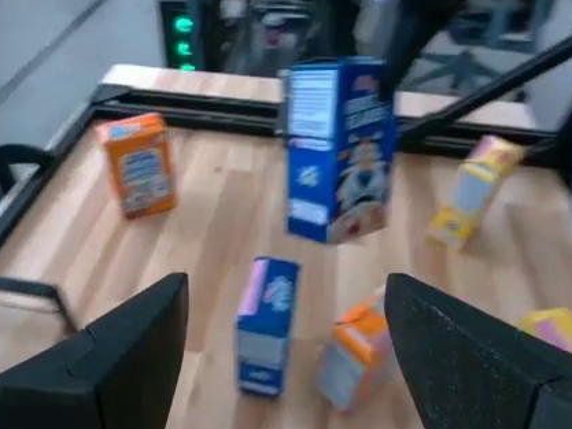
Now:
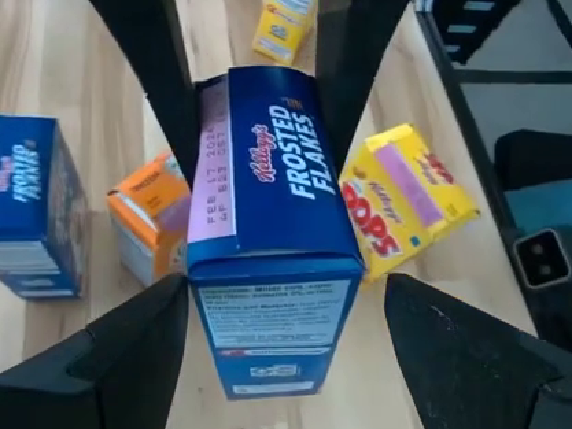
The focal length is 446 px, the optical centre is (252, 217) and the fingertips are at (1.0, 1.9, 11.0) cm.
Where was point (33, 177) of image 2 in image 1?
[285, 298]
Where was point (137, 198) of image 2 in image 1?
[357, 327]
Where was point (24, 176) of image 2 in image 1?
[279, 296]
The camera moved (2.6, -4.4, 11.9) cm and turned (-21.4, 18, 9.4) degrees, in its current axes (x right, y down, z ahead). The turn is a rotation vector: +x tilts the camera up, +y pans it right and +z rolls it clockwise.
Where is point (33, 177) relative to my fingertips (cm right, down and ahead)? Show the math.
Match in image 1: (285, 298)
Lens distortion: small
Corrected for the turn = (285, 298) rotated by (21.4, -18, -9.4) degrees = (141, 134)
Disparity in x = 141 - 33 = 108 px
Pixels from centre = 141 - 252 = -111 px
Depth = (focal length * move right - pixels from centre * move ahead) / disparity = (446 * 2.6 - (-111) * 11.9) / 108 = (1159.6 - (-1320.9)) / 108 = 2480.5 / 108 = 23.0 cm
Right of the camera = (x - centre x) * depth / focal length = (33 - 252) * 23.0 / 446 = -11.3 cm
Down from the camera = (y - centre y) * depth / focal length = (177 - 217) * 23.0 / 446 = -2.1 cm
Offset = (right, down, depth) - fingertips = (-11.3, -2.1, 23.0) - (1.0, 1.9, 11.0) = (-12.3, -4.0, 12.0) cm
Between the fingers? no
